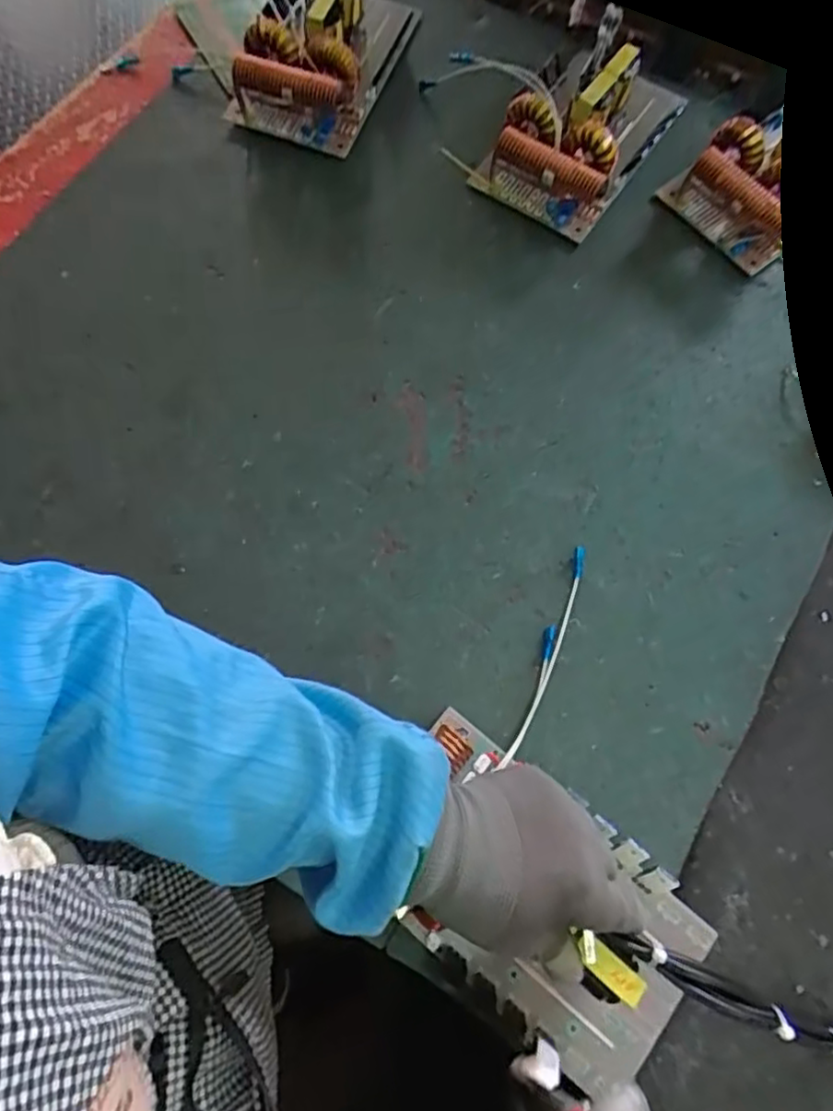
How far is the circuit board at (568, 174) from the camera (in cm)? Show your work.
Endpoints: (638, 46), (513, 210)
True size ≈ 19.3 cm
Size in the image = √((638 − 513)² + (210 − 46)²) = 206 px
Focal length ≈ 660 px
Depth = focal length × true size ÷ size in the image = 660 × 19.3 ÷ 206 = 61.8 cm
